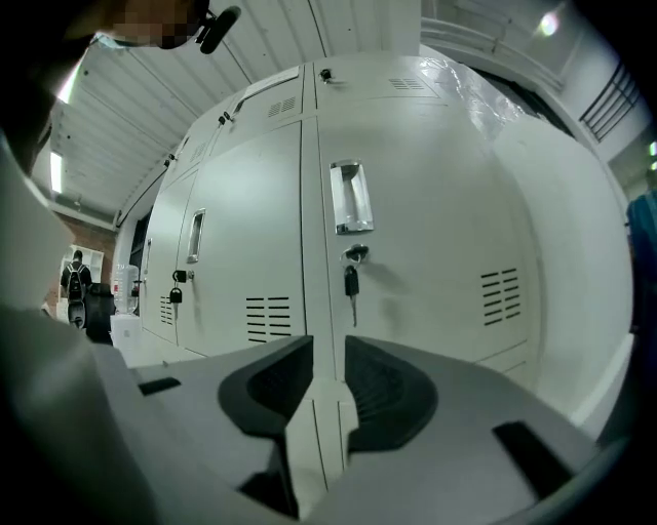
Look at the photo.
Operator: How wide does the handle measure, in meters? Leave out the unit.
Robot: 0.045
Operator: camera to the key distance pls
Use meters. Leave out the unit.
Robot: 0.155
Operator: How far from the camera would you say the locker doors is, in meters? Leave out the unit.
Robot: 0.151
